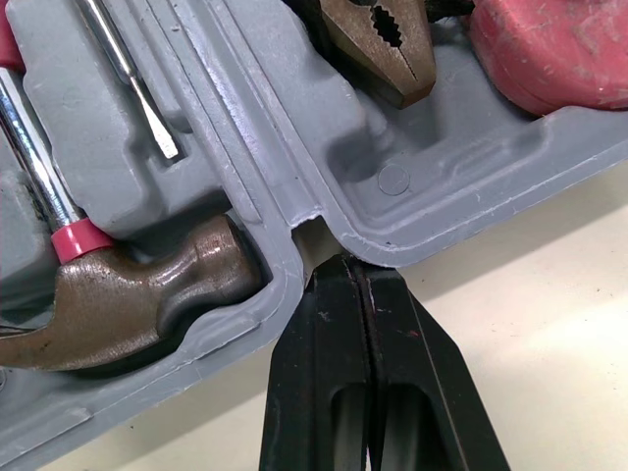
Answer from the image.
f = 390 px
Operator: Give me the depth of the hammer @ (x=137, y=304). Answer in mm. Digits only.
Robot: 87
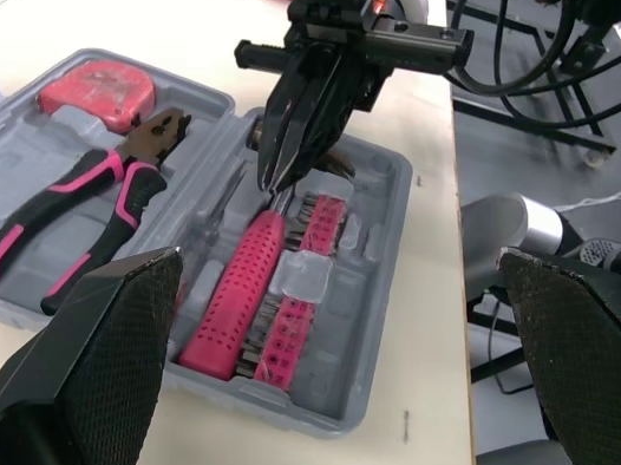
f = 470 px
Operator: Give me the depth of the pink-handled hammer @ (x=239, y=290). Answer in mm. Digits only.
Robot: 227
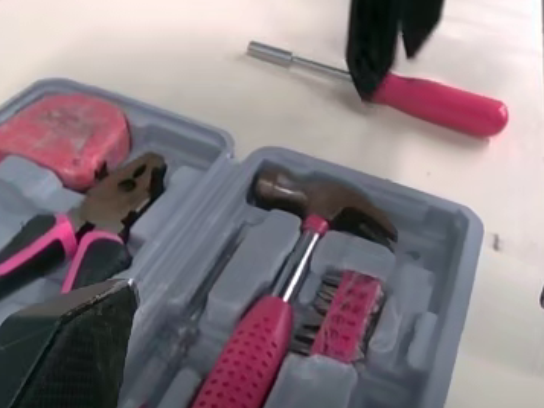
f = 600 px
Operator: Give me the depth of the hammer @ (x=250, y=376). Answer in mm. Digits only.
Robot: 214
